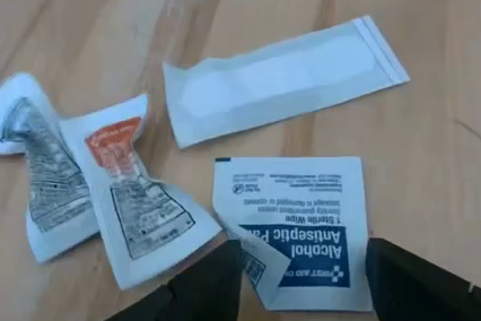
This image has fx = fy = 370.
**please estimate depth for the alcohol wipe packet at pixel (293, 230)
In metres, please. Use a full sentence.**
The camera sees the alcohol wipe packet at pixel (293, 230) at a depth of 0.115 m.

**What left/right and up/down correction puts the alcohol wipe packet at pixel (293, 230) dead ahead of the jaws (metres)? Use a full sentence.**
You point straight at the alcohol wipe packet at pixel (293, 230) after moving 0.003 m left and 0.004 m up.

